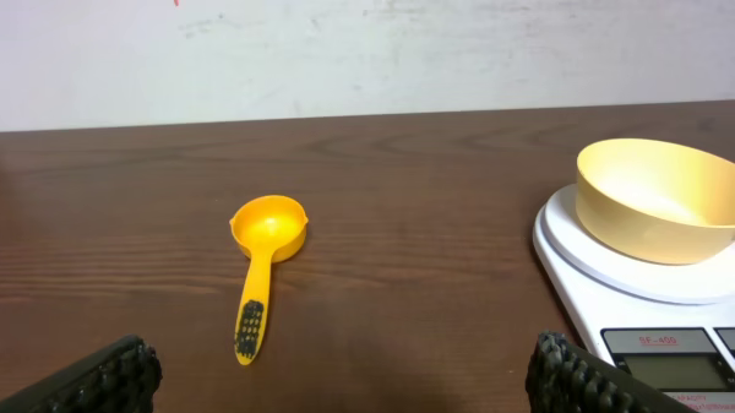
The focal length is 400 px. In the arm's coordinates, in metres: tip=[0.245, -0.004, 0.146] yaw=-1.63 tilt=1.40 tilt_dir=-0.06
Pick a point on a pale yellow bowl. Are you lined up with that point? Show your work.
Pale yellow bowl: pixel (658, 195)
Going straight down, the gripper lands: below the image
Gap right in the image ≈ 0.251 m
Gap up in the image ≈ 0.213 m
Image right, in the arm's axes = (cos(yaw), sin(yaw)) = (cos(-1.63), sin(-1.63)) = (-0.059, -0.998)
Image up, in the arm's axes = (-sin(yaw), cos(yaw)) = (0.998, -0.059)
Move = gap right × image right + gap up × image up = 0.251 × (-0.059, -0.998) + 0.213 × (0.998, -0.059) = (0.198, -0.263) m
Goal = tip + move = (0.245, -0.004) + (0.198, -0.263) = (0.443, -0.267) m
Length of the move = √(0.198² + (-0.263)²) = 0.329 m
Lined up (within 0.02 m)? 0.329 ≥ 0.02, so no
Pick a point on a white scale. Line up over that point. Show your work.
White scale: pixel (685, 321)
Going straight down, the gripper lands: below the image
Gap right in the image ≈ 0.219 m
Gap up in the image ≈ 0.112 m
Image right, in the arm's axes = (cos(yaw), sin(yaw)) = (cos(-1.63), sin(-1.63)) = (-0.059, -0.998)
Image up, in the arm's axes = (-sin(yaw), cos(yaw)) = (0.998, -0.059)
Move = gap right × image right + gap up × image up = 0.219 × (-0.059, -0.998) + 0.112 × (0.998, -0.059) = (0.099, -0.225) m
Goal = tip + move = (0.245, -0.004) + (0.099, -0.225) = (0.344, -0.229) m
Length of the move = √(0.099² + (-0.225)²) = 0.246 m
Already lined up (within 0.02 m)? 0.246 ≥ 0.02, so no
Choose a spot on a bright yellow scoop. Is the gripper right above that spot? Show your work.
Bright yellow scoop: pixel (265, 255)
Going straight down, the gripper lands: below the image
Gap right in the image ≈ -0.069 m
Gap up in the image ≈ 0.190 m
Image right, in the arm's axes = (cos(yaw), sin(yaw)) = (cos(-1.63), sin(-1.63)) = (-0.059, -0.998)
Image up, in the arm's axes = (-sin(yaw), cos(yaw)) = (0.998, -0.059)
Move = gap right × image right + gap up × image up = -0.069 × (-0.059, -0.998) + 0.190 × (0.998, -0.059) = (0.194, 0.058) m
Goal = tip + move = (0.245, -0.004) + (0.194, 0.058) = (0.439, 0.054) m
Length of the move = √(0.194² + 0.058²) = 0.202 m
Lined up (within 0.02 m)? 0.202 ≥ 0.02, so no
